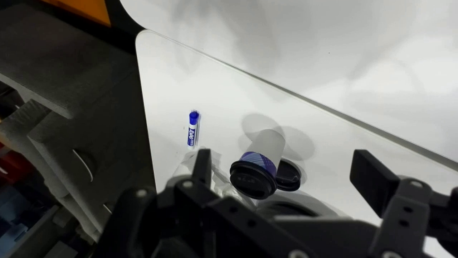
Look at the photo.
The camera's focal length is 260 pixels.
How wide is the thing @ x=269, y=143, so I know how far to open the claw? (in centimetres) Answer in a sentence. Answer: It's about 6.2cm across.
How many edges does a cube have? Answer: A cube has twelve edges.
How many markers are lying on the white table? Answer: There is one marker on the white table.
What's the range from the camera to the thing @ x=269, y=143? (in centimetres) Answer in a sentence. Answer: I'd estimate 43.8cm.
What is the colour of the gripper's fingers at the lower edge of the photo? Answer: The gripper's fingers are black.
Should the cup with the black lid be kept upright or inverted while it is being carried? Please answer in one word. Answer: Upright
